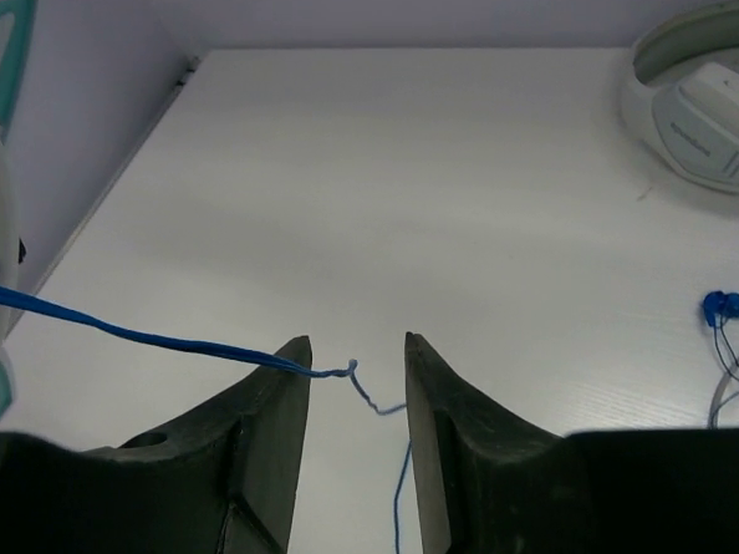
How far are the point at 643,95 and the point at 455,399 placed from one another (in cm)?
41.6

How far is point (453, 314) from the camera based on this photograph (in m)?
0.423

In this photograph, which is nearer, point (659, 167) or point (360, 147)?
point (659, 167)

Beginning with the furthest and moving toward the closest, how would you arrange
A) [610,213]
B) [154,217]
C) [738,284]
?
1. [154,217]
2. [610,213]
3. [738,284]

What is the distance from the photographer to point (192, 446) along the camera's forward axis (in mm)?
70

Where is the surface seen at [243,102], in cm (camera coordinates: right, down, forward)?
(-17.4, -24.0, 68.0)

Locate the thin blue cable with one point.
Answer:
[161, 340]

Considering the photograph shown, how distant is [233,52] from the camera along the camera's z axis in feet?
2.478

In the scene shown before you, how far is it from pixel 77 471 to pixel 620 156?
498 mm

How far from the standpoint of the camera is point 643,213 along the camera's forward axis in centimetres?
41.3

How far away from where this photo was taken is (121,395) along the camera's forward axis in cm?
49.3

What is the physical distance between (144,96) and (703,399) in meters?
0.821

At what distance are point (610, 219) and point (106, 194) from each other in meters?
0.635

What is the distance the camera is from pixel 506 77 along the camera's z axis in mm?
545

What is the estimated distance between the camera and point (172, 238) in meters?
0.586

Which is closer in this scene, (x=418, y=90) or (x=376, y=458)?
(x=376, y=458)

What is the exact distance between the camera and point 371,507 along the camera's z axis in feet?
1.200

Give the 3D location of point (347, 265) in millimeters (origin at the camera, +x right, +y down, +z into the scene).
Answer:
(-21, -11, 485)
